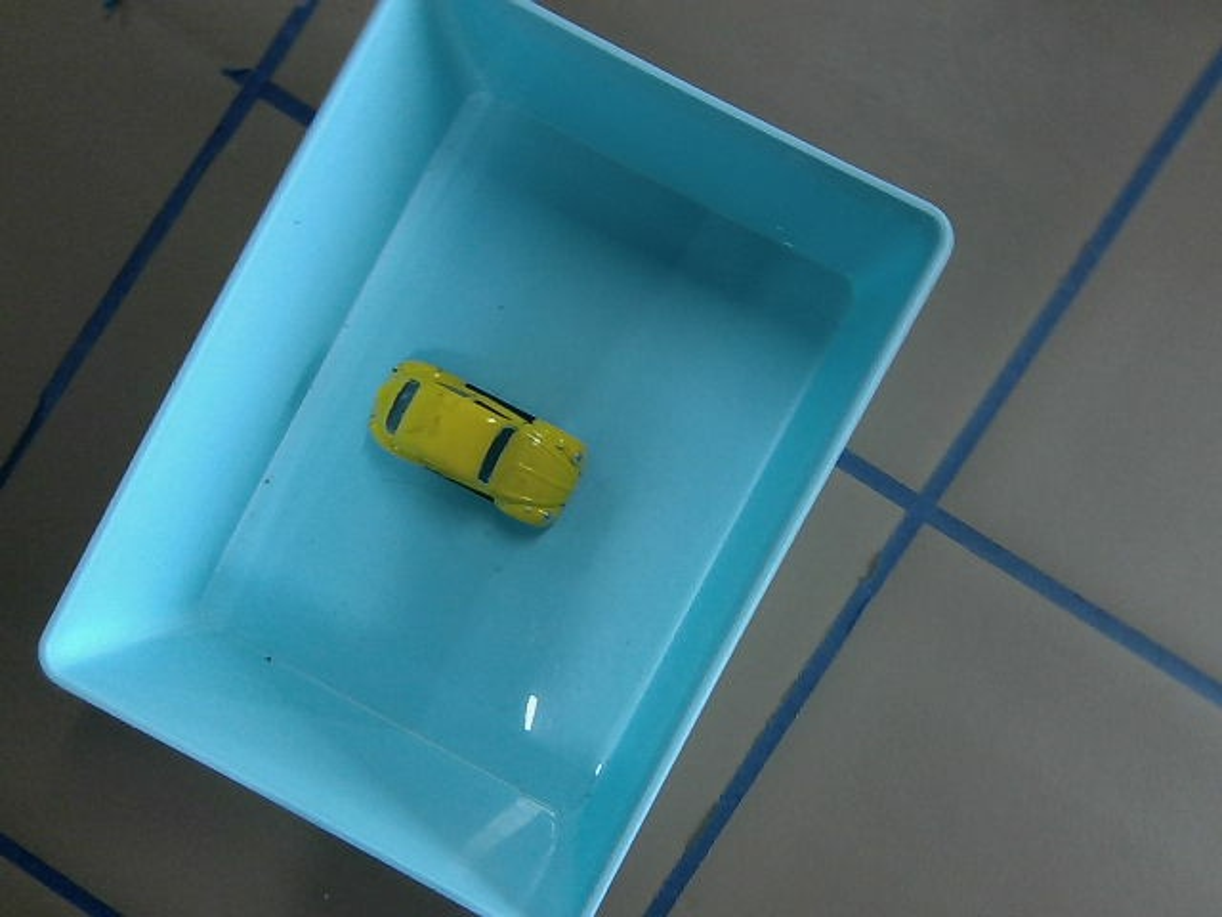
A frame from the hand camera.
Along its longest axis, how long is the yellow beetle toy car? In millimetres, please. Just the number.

103

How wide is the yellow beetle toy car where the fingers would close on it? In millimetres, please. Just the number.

44

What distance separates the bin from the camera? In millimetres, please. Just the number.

434

